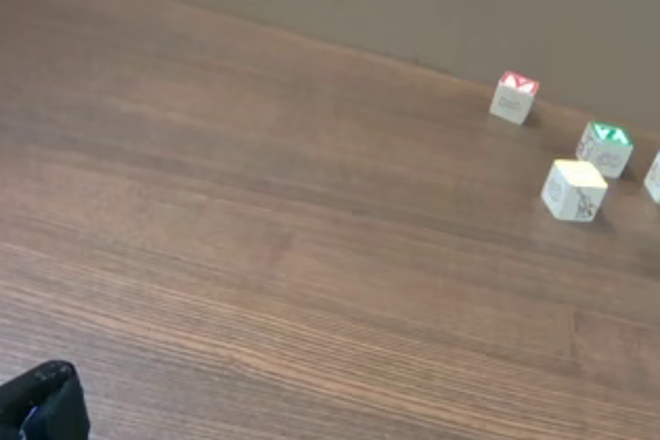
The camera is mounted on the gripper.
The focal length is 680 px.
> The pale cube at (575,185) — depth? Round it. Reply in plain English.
Measured from the camera, the pale cube at (575,185) is 45 centimetres away.
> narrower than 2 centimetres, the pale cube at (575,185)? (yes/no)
No.
